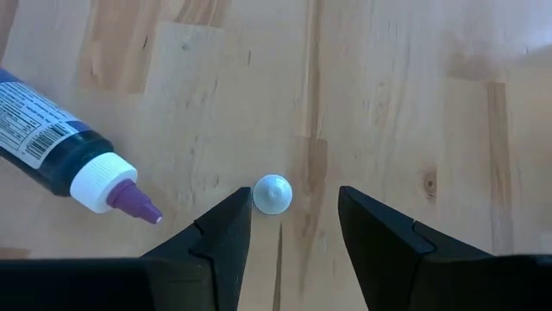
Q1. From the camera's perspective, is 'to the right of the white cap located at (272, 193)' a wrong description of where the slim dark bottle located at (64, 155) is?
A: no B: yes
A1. B

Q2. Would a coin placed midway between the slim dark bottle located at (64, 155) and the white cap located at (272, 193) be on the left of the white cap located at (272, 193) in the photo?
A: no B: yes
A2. B

